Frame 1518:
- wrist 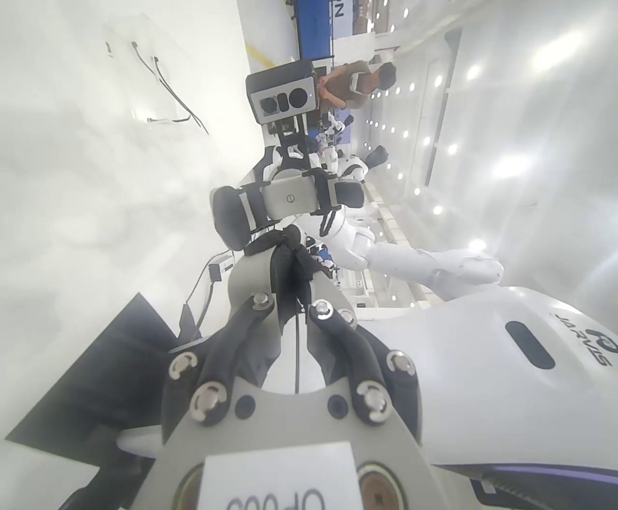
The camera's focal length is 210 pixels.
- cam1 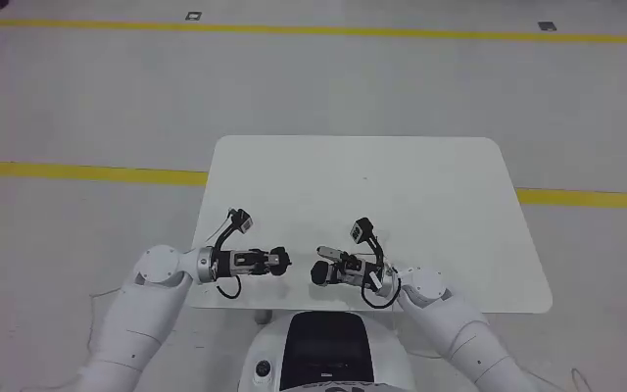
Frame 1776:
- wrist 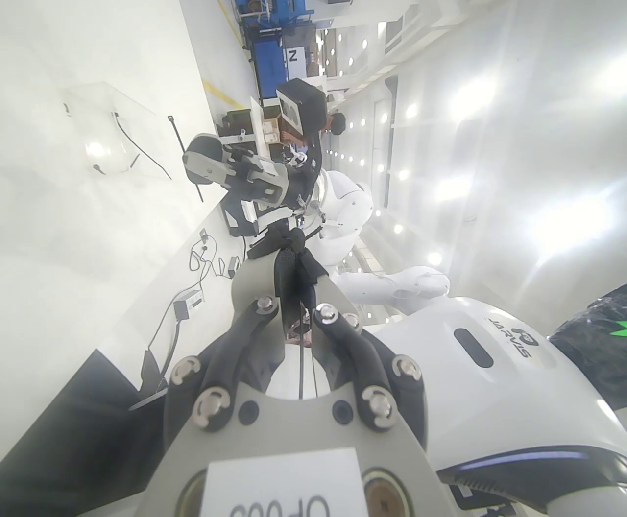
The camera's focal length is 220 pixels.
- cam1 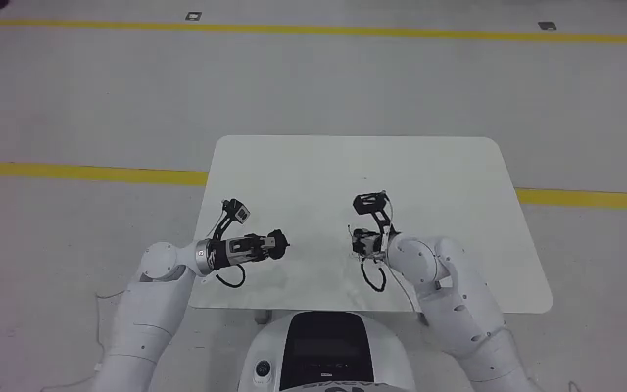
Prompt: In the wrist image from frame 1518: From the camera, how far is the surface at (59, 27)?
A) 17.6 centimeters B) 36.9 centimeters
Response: A) 17.6 centimeters

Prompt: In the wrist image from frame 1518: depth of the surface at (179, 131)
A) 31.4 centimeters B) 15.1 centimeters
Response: A) 31.4 centimeters

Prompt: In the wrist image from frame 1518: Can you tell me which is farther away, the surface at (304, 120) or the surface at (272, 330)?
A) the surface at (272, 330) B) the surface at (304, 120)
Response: B) the surface at (304, 120)

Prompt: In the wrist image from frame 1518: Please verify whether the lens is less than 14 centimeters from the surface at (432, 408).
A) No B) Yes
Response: A) No

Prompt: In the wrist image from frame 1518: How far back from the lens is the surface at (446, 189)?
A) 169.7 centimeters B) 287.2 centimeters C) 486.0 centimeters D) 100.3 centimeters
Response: C) 486.0 centimeters

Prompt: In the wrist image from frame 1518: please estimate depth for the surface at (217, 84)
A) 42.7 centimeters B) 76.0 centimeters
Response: A) 42.7 centimeters

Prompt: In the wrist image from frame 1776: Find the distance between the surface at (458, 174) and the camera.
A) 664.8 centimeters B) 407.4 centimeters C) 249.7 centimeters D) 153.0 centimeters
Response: B) 407.4 centimeters

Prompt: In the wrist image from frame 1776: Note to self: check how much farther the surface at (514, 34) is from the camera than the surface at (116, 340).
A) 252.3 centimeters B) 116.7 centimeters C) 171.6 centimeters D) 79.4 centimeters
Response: A) 252.3 centimeters

